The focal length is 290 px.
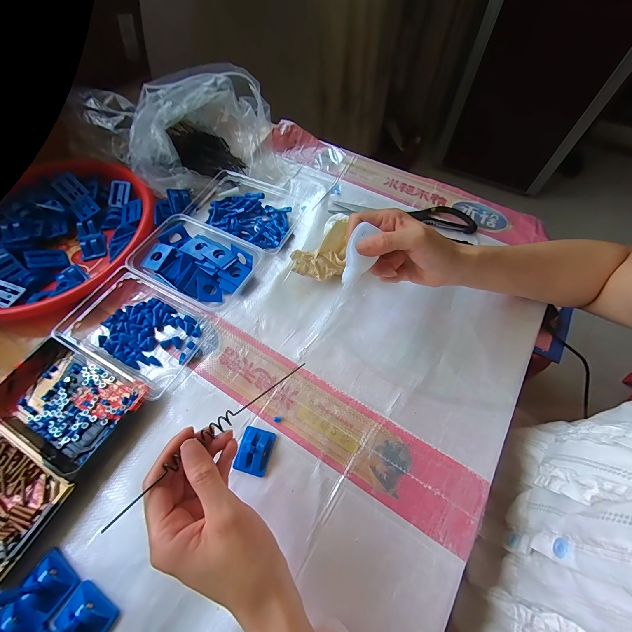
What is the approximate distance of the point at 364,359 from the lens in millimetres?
357

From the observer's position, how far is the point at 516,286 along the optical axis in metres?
0.346

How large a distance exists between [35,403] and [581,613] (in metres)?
0.565

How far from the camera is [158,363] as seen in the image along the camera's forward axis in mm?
364

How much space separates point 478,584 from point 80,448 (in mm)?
460

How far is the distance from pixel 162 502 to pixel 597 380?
1.638m

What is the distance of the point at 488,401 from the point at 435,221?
273mm

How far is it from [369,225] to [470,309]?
0.658 ft

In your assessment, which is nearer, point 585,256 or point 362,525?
point 362,525

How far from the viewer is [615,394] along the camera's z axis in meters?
1.177

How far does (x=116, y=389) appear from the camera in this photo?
0.349 m

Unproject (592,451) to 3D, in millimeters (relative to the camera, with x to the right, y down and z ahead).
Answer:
(252, 124, 262)

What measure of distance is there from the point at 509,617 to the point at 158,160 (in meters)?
0.714

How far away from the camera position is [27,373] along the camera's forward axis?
1.170 ft

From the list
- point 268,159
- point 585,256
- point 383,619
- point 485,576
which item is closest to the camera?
point 383,619

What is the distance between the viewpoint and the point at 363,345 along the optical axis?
1.197 feet

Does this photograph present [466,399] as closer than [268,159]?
Yes

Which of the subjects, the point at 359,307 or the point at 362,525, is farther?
the point at 359,307

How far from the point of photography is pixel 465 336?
372mm

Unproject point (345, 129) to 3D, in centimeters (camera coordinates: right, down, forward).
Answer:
(15.4, -95.6, 147.7)

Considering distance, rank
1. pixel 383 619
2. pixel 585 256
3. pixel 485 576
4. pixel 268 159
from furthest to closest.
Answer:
pixel 268 159, pixel 585 256, pixel 485 576, pixel 383 619

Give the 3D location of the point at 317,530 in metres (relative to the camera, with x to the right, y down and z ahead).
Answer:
(0.001, 0.206, 0.276)

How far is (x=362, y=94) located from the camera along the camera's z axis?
1.260 meters
